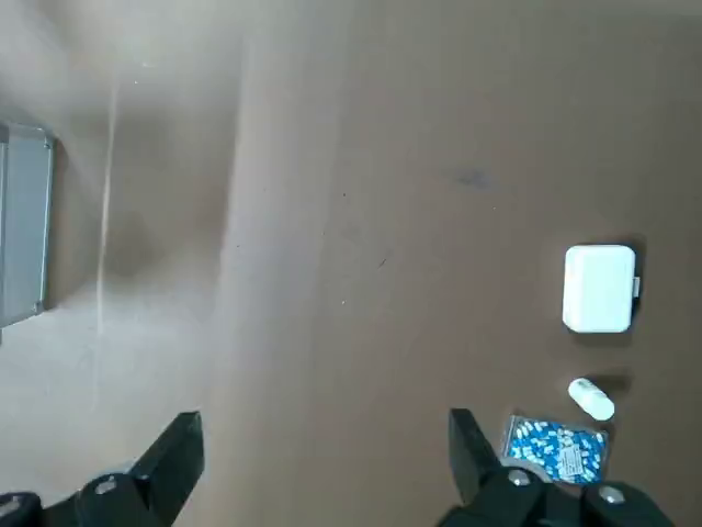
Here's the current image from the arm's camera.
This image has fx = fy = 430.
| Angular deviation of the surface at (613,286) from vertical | 89 degrees |
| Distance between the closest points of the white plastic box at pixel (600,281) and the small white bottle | 7.5 centimetres |
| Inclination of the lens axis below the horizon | 81 degrees |
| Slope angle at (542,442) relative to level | 8 degrees |
